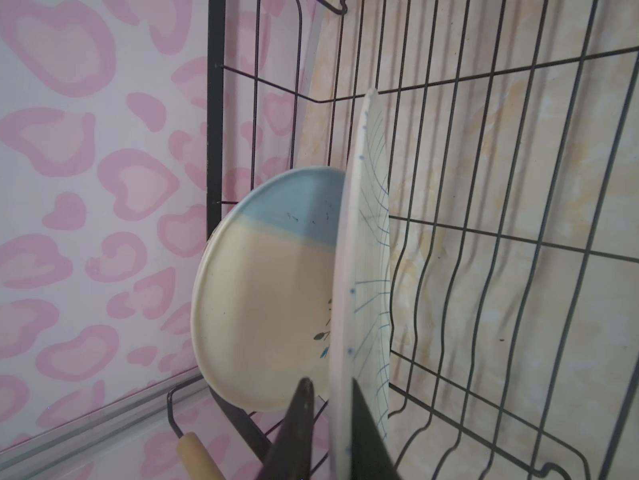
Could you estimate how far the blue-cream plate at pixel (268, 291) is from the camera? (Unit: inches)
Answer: Somewhere near 8.7 in.
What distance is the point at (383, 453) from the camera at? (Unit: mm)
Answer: 61 mm from the camera.
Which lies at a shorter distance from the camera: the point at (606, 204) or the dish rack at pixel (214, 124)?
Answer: The point at (606, 204) is closest.
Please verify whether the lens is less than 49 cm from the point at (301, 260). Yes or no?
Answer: yes
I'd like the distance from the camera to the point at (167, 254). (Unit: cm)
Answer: That's 35.2 cm.
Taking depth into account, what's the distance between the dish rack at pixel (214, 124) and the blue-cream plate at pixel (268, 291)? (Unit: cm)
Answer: approx 15.1 cm
